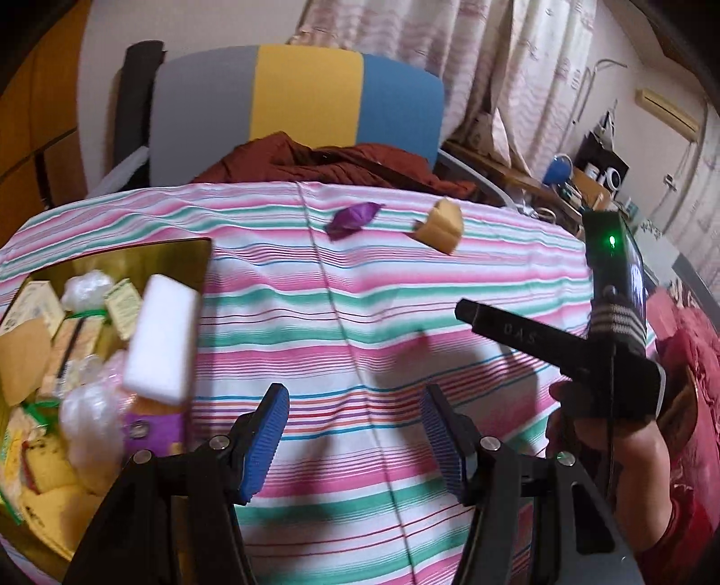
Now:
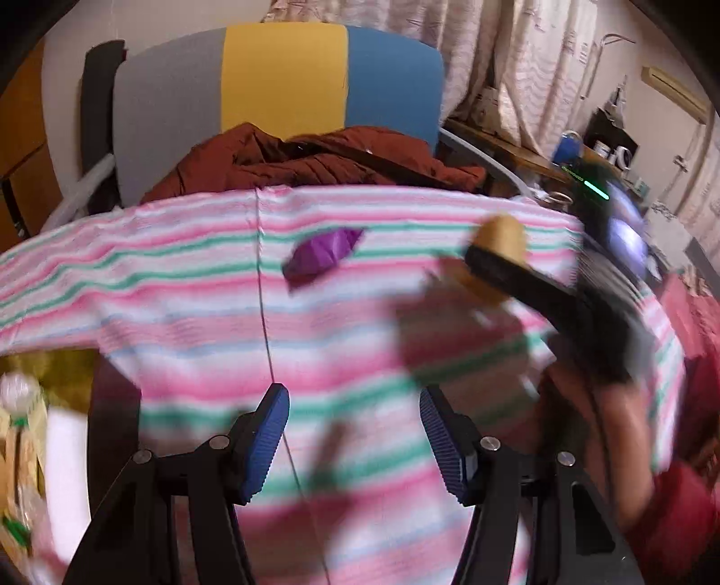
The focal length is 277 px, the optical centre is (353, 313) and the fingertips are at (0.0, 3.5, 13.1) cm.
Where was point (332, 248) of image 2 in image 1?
[362, 214]
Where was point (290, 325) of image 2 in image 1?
[333, 259]
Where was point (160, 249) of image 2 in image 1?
[228, 210]
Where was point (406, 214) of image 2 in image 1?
[409, 207]
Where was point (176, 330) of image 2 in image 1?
[255, 253]
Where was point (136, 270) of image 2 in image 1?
[211, 219]
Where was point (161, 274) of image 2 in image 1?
[234, 222]
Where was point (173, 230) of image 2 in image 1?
[237, 199]
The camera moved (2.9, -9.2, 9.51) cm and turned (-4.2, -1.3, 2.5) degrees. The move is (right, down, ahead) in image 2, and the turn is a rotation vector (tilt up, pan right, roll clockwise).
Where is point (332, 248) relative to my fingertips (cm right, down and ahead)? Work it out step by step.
Match in image 1: (362, 214)
Lens distortion: too large to triangulate
Depth: about 21.4 cm
Right of the camera: about -1.7 cm
Down from the camera: about -5.2 cm
Offset = (right, down, depth) - fingertips = (-1.7, -5.2, 21.4) - (0.0, 3.5, 13.1) = (-1.7, -8.7, 8.3) cm
Between the fingers? no
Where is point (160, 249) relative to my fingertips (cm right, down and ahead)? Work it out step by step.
Match in image 1: (228, 210)
Lens distortion: too large to triangulate
Depth: about 22.9 cm
Right of the camera: about -19.8 cm
Down from the camera: about -6.7 cm
Offset = (right, down, depth) - fingertips = (-19.8, -6.7, 22.9) - (0.0, 3.5, 13.1) = (-19.8, -10.2, 9.8) cm
Between the fingers? no
